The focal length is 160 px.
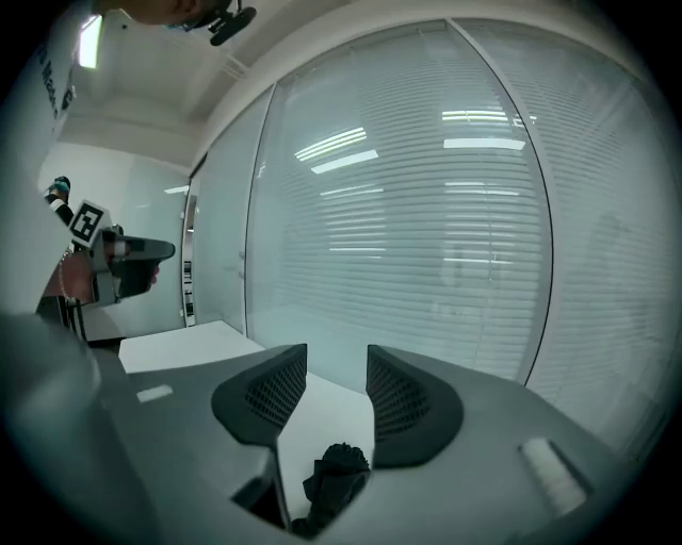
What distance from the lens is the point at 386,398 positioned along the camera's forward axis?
76mm

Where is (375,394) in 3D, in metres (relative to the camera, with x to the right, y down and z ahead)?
(0.022, 0.081, 0.088)

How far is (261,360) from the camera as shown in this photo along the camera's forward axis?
2.83 inches

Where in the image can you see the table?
(203, 341)

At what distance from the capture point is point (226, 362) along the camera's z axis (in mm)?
62

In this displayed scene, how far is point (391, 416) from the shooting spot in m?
0.07

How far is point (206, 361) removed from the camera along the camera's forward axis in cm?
46.3

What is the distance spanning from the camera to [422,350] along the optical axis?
0.35 meters

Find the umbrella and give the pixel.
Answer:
(335, 473)

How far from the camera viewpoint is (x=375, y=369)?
0.09 m

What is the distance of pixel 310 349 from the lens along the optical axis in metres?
0.51
